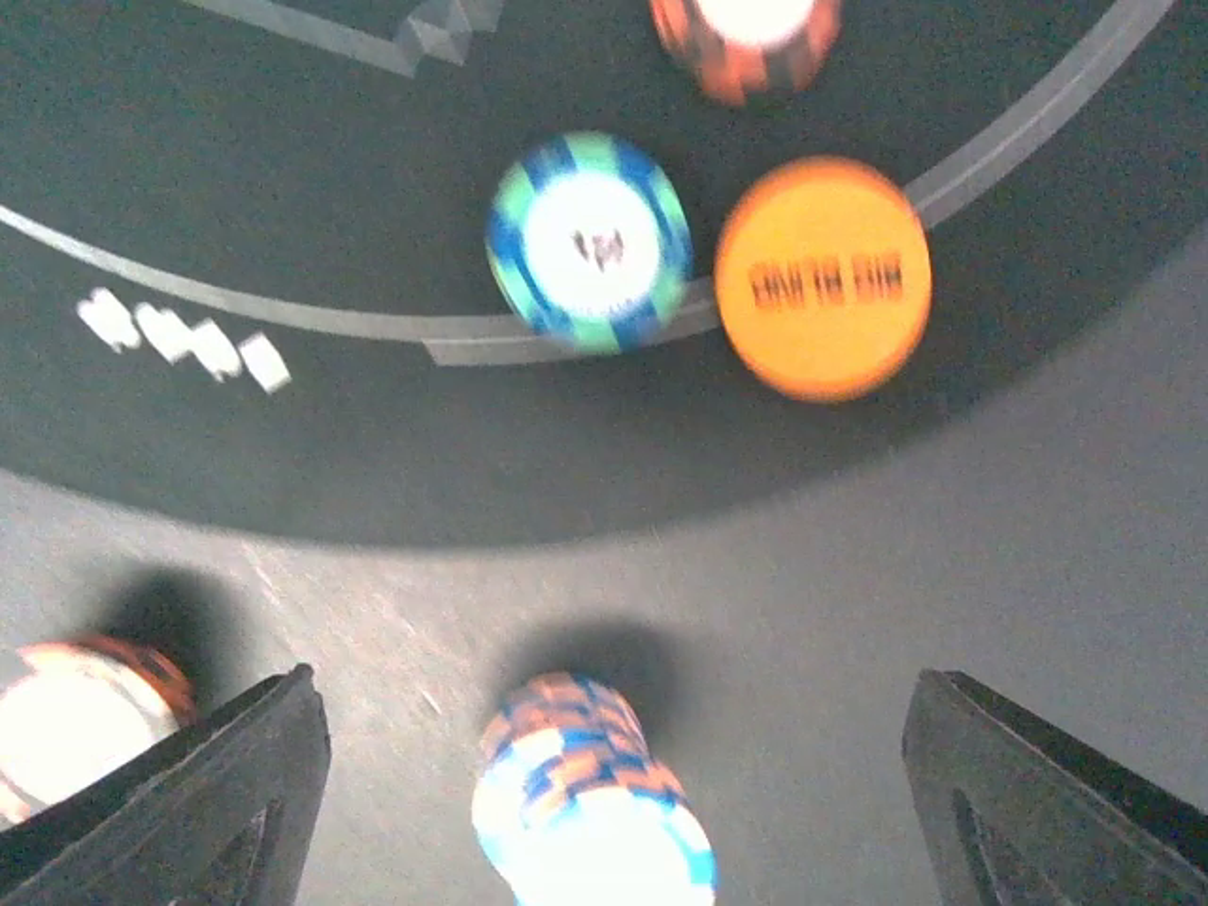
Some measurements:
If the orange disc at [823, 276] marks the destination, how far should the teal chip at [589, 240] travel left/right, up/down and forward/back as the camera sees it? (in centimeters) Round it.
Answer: Right: 5 cm, down: 0 cm, forward: 1 cm.
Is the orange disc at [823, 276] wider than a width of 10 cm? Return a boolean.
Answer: False
